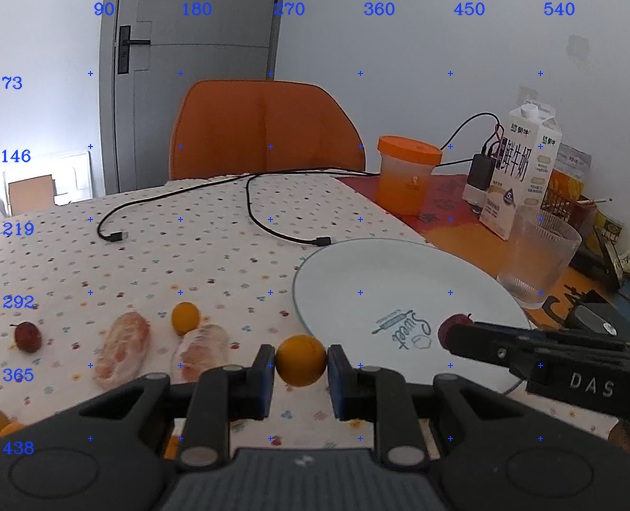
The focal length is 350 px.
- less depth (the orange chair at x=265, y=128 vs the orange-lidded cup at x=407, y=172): the orange-lidded cup
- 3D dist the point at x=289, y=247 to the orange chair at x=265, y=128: 51.1 cm
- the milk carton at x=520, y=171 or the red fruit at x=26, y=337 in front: the red fruit
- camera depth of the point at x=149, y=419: 6.9 cm
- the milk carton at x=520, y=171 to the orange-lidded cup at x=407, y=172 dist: 18.2 cm
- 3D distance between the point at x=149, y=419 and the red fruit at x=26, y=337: 22.7 cm
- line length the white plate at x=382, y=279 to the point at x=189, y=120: 54.7 cm
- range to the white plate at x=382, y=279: 33.8 cm
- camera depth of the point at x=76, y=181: 137.2 cm
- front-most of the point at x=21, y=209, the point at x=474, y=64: the point at x=474, y=64
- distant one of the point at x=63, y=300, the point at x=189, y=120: the point at x=189, y=120
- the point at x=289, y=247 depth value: 39.6 cm
